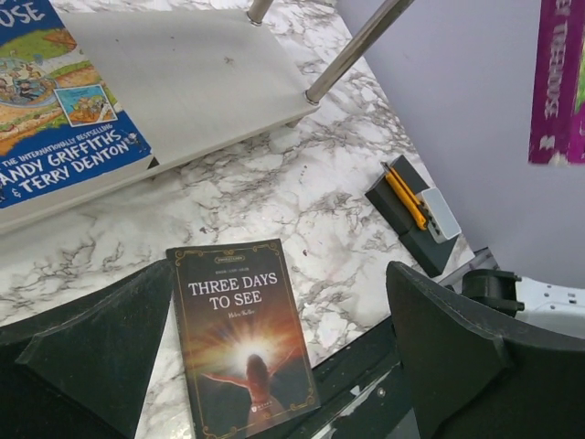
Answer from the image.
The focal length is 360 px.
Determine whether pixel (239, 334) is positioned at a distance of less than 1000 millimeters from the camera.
yep
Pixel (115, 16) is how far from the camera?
42 centimeters
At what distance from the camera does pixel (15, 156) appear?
26 centimeters
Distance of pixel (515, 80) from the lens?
70 centimeters
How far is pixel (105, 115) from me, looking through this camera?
32 centimeters
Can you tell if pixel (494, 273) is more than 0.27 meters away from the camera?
yep
